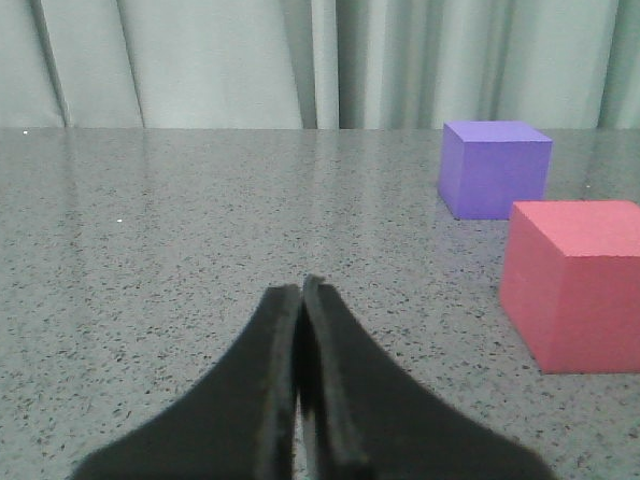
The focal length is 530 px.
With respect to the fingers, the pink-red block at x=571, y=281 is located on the right.
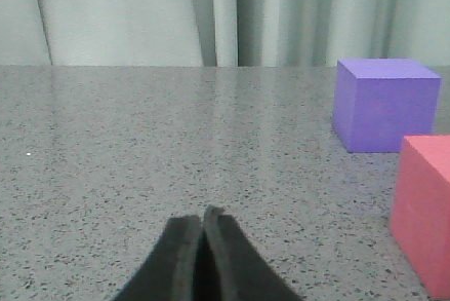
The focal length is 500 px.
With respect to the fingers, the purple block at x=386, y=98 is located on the right.
